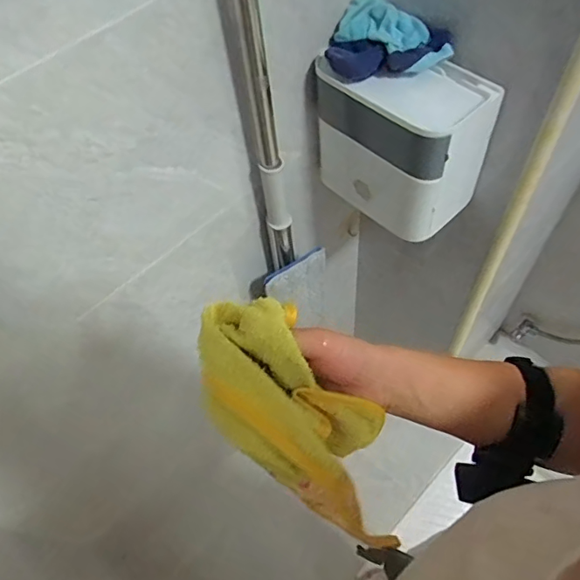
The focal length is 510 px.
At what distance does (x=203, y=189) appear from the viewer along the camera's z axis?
2.226 feet

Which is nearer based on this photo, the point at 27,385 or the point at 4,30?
the point at 4,30

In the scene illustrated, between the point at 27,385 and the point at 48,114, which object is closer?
the point at 48,114

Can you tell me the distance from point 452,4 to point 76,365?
0.677 metres

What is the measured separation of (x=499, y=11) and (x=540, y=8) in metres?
0.044

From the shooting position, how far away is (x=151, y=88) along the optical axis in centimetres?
51.9

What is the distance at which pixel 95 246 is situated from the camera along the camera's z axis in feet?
1.965

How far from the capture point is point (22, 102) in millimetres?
434

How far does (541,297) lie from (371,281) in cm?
46.9

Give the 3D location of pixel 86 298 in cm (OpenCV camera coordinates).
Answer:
(-25.5, 1.0, 64.3)

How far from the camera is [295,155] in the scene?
2.501 feet

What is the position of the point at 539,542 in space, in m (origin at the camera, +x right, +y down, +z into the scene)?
(0.130, 0.132, 0.272)

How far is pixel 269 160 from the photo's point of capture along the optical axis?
2.220ft

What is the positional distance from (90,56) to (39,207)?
0.519ft

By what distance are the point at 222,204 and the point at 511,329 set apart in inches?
40.45

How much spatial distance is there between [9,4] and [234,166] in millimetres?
338

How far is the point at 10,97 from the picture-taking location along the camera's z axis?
42.5 centimetres

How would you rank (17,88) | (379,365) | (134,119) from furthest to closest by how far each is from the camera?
(134,119), (17,88), (379,365)

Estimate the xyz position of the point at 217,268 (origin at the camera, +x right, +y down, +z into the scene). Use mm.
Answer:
(-115, -34, 809)

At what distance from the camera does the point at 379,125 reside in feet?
2.047

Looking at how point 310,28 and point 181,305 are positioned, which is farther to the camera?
point 181,305

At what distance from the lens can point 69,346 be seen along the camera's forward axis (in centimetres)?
68.3

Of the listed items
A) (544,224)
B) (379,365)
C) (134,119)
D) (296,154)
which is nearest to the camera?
(379,365)
